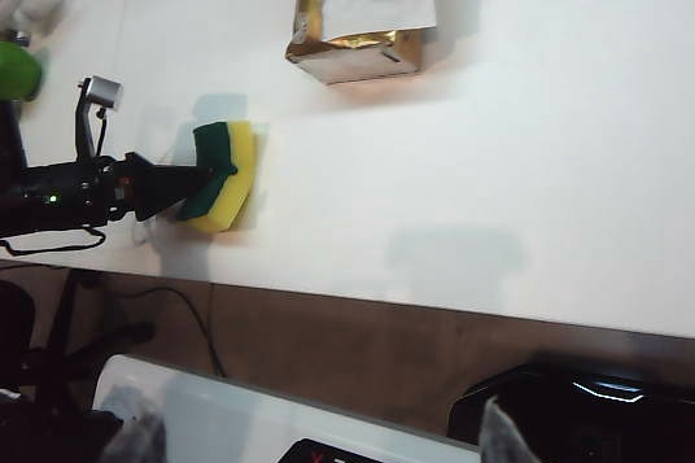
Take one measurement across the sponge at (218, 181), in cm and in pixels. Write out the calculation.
Real size ≈ 10.3 cm
Endpoints: (209, 231), (229, 122)
Apparent size = √((229 - 209)² + (231 - 122)²) = 111 px
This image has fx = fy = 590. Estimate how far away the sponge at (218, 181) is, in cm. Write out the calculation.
Depth = focal length · real size / apparent size = 590 · 10.3 / 111 = 54.7 cm
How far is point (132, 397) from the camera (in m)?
0.585
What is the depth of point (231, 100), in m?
0.585
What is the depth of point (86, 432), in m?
0.539
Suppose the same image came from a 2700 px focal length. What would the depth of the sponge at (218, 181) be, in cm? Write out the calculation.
Depth = focal length · real size / apparent size = 2700 · 10.3 / 111 = 250.5 cm
